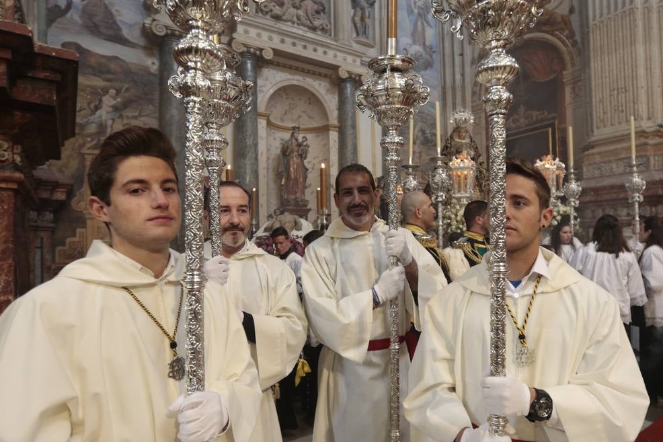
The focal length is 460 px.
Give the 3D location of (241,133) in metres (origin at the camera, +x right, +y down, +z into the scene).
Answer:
(-2.19, -2.13, 11.77)

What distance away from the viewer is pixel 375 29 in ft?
48.3

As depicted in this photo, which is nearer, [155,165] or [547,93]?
[155,165]

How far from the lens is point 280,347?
239 centimetres

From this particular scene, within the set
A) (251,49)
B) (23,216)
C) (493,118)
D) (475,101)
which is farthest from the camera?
(475,101)

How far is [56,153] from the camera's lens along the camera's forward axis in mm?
4035

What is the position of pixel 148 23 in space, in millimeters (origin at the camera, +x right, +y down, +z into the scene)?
(-3965, -4313, 10798)

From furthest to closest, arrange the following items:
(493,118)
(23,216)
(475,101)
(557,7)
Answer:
1. (475,101)
2. (557,7)
3. (23,216)
4. (493,118)

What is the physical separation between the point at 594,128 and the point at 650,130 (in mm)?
1401

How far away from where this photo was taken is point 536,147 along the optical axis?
1540 cm

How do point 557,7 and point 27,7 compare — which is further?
point 557,7

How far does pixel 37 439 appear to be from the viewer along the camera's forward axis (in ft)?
4.00

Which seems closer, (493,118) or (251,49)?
(493,118)

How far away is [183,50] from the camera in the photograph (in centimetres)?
149

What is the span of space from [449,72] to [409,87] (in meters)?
15.7

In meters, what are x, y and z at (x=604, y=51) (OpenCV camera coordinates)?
(7.34, -4.53, 12.12)

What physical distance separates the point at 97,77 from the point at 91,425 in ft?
34.7

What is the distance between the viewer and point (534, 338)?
1703mm

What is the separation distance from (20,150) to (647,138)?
41.3 feet

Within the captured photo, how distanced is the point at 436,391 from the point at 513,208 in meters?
0.77

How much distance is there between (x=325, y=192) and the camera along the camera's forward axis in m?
5.24

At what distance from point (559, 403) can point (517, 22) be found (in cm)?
127

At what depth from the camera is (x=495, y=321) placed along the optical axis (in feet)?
4.80
